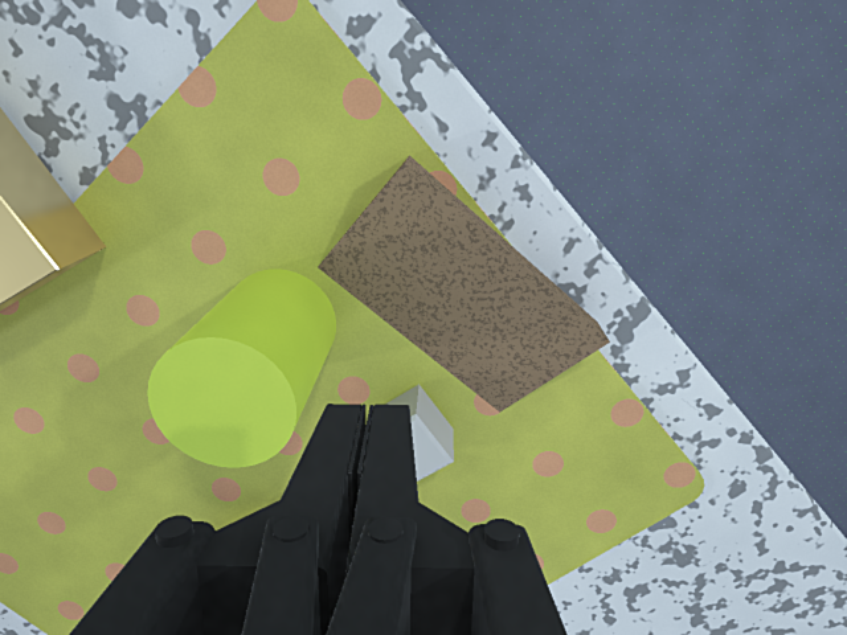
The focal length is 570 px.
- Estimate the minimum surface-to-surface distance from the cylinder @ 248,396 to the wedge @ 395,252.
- approx. 6mm
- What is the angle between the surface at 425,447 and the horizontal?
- approx. 1 deg
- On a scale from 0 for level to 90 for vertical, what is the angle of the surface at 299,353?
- approx. 90 deg
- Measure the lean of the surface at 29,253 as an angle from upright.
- approx. 90 deg
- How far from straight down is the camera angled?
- approx. 22 deg
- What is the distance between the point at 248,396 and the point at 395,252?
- approx. 72mm
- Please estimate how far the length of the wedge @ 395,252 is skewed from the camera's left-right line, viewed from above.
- approx. 41 deg
